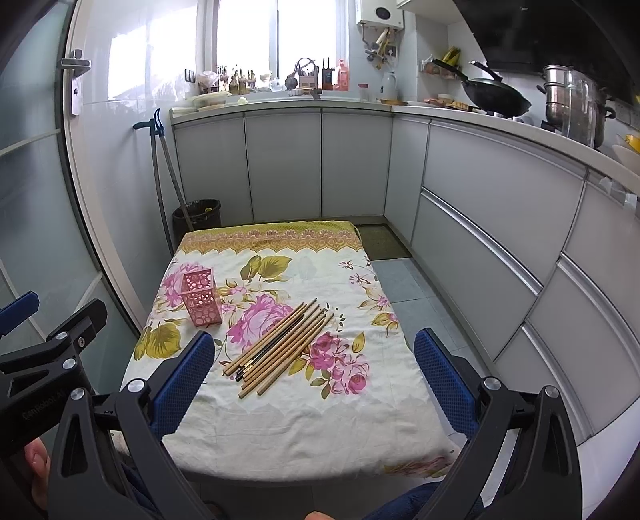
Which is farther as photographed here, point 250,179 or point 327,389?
point 250,179

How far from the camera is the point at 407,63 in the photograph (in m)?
1.22

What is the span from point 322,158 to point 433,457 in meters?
1.34

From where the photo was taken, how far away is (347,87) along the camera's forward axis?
148.6 centimetres

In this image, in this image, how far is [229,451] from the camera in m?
0.28

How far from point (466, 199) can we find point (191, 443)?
1001 millimetres

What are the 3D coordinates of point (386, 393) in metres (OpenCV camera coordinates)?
(0.123, 0.220, 0.372)

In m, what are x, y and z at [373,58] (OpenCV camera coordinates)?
(0.432, -1.544, 1.325)

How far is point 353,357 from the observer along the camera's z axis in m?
0.44

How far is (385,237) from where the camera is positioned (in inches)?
57.76

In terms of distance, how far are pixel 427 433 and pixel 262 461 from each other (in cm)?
25.9

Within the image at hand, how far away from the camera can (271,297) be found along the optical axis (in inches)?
23.14

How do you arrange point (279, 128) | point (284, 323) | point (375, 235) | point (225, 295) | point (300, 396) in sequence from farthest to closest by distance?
1. point (375, 235)
2. point (279, 128)
3. point (225, 295)
4. point (284, 323)
5. point (300, 396)

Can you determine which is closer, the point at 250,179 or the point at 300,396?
the point at 300,396

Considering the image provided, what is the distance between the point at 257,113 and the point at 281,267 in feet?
2.95

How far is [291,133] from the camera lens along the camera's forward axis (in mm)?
1163

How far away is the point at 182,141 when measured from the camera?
3.529ft
